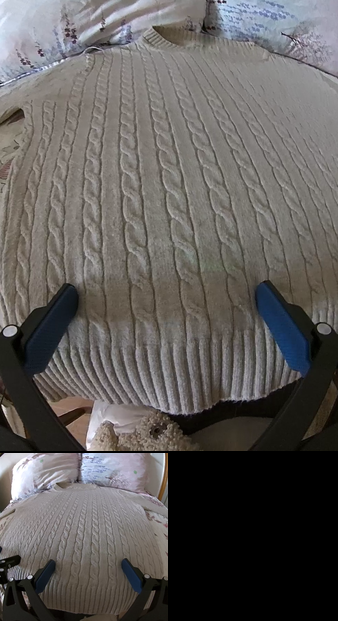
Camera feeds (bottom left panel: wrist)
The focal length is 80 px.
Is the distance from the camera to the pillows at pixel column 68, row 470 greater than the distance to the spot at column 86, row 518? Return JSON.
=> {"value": true}
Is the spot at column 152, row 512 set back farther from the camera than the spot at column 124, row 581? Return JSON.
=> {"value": true}
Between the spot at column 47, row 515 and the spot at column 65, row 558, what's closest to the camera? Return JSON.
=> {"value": "spot at column 65, row 558"}
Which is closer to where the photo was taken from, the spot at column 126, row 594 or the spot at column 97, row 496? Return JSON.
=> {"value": "spot at column 126, row 594"}
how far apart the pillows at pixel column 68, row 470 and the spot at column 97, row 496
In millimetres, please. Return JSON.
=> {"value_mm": 256}
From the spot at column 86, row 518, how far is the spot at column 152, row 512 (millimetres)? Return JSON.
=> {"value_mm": 248}
